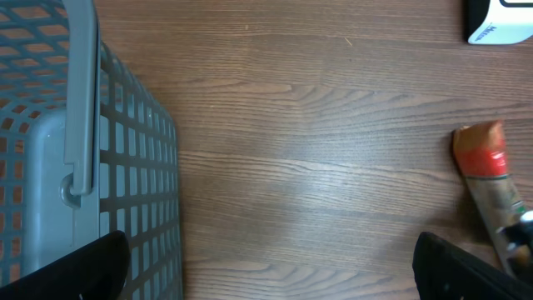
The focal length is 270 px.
(1) With a tolerance of 46 mm, is the gripper pointed at the grey basket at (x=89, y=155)?
a. No
b. Yes
Solution: a
(2) Tell me the along-axis distance from the gripper's tips to the grey basket.
a. 75 mm
b. 124 mm
Solution: a
